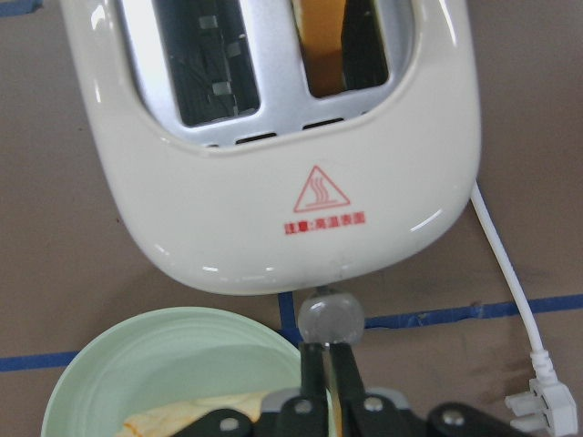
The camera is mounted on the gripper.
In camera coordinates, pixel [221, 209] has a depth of 13.0 cm.
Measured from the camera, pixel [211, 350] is 28.8 cm away.
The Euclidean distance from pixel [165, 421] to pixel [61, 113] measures 21.5 cm.
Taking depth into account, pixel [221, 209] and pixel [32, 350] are 25.1 cm apart.
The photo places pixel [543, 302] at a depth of 28.9 cm.
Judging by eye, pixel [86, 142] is 29.0 cm from the camera.
